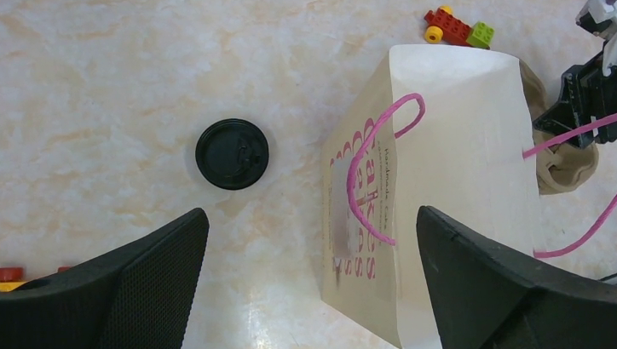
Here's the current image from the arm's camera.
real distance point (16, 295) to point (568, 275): 10.9 centimeters.
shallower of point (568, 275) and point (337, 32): Point (568, 275).
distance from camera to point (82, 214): 45.2 centimeters.
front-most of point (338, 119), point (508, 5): Point (338, 119).
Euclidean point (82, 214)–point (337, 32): 44.2 centimeters.
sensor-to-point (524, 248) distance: 26.8 centimeters.
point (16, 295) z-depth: 6.5 centimeters.
